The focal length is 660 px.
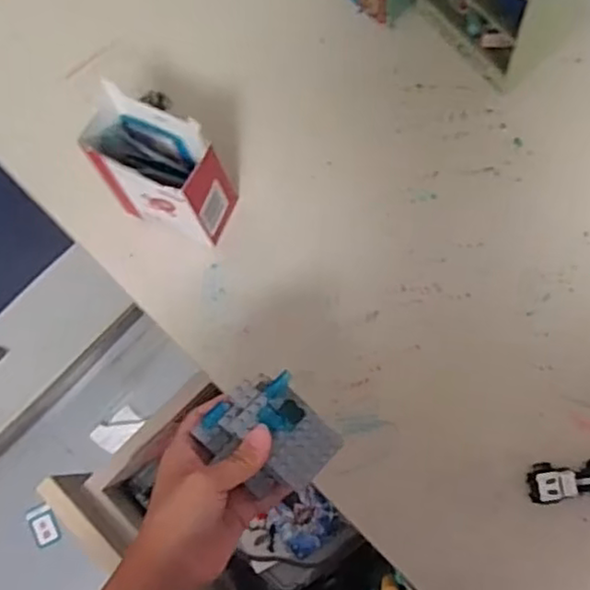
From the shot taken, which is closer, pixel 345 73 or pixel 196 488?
pixel 196 488

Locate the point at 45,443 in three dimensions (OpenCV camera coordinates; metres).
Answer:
(-0.505, 0.314, 1.369)

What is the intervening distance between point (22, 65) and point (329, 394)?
45.6cm

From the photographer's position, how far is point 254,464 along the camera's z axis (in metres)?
0.410

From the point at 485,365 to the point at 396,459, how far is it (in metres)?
0.116

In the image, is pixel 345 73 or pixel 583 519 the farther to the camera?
pixel 345 73

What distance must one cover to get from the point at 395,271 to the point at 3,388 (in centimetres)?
89.9

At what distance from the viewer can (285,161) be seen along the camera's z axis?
643 millimetres

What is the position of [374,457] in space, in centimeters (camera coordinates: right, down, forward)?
(7.2, 14.7, 56.5)

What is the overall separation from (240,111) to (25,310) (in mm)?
654

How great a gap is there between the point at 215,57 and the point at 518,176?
1.034ft

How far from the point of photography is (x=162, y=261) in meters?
0.636

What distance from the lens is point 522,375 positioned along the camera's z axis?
22.25 inches

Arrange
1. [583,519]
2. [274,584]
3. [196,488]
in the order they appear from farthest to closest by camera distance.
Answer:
[274,584]
[583,519]
[196,488]

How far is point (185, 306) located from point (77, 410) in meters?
0.864

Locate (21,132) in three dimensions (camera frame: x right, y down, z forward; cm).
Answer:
(-26.9, -15.6, 71.1)

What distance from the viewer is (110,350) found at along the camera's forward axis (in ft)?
4.666

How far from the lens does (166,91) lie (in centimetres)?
67.4

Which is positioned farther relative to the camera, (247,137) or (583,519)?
(247,137)

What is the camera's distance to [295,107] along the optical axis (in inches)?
26.00

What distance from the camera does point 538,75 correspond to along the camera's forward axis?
626 mm

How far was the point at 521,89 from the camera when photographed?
623mm

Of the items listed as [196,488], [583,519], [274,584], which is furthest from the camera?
[274,584]
